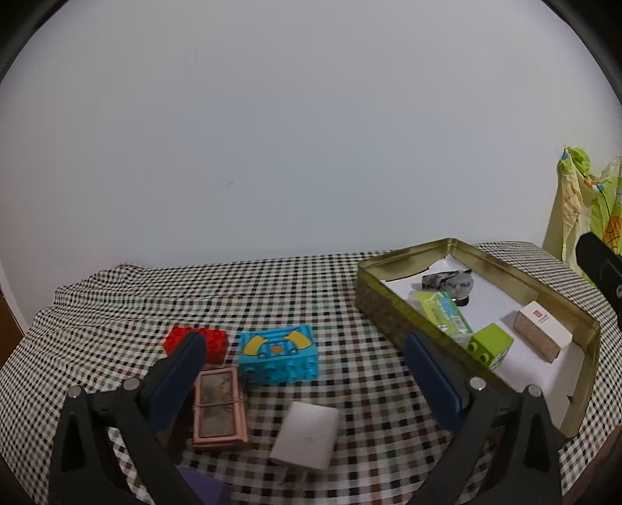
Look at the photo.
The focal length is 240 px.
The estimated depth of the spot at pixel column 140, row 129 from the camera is 12 inches.
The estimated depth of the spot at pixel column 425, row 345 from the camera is 3 inches.
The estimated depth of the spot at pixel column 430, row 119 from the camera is 12 inches.
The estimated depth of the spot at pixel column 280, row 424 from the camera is 6 inches.
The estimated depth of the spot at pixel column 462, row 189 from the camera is 15 inches.
